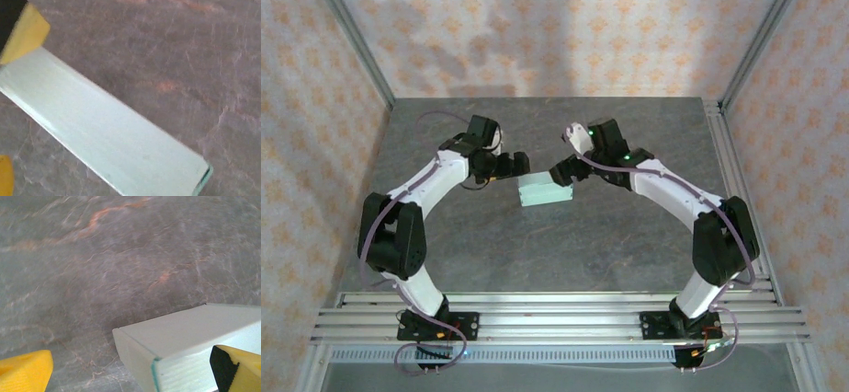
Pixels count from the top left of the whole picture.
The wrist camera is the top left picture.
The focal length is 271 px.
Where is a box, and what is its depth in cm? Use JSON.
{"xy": [105, 139], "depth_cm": 15.5}
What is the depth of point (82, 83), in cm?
17.4
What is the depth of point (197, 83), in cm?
26.9
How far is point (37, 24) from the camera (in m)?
0.150
